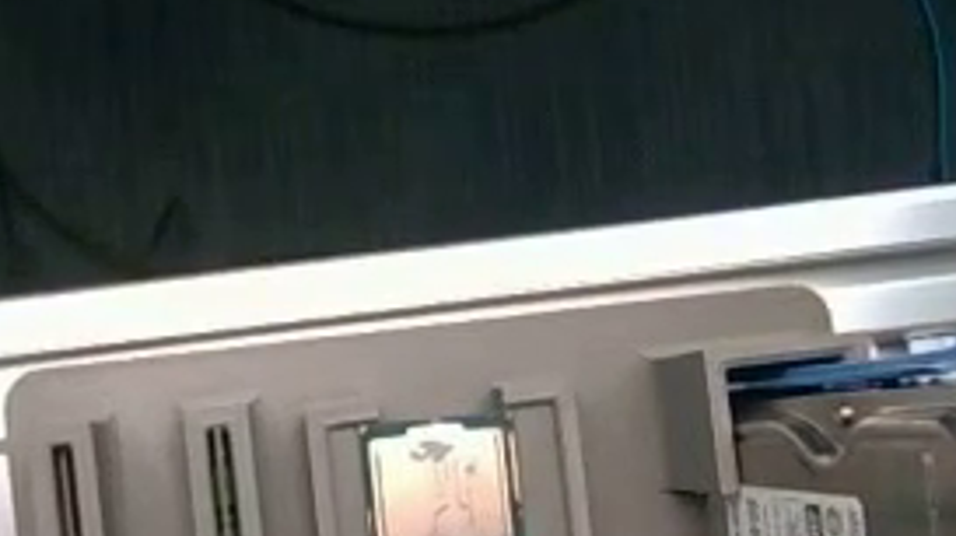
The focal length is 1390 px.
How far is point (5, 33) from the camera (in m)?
1.162
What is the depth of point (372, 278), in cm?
35.2
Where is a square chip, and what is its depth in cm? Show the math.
Pixel: (442, 478)
Edges: (368, 504), (515, 491)
Span in pixels = √((515 − 368)² + (504 − 491)²) = 148 px
Real span ≈ 3.5 cm
Distance = focal length × real span ÷ span in pixels = 1390 × 3.5 ÷ 148 = 32.9 cm
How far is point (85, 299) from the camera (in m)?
0.349
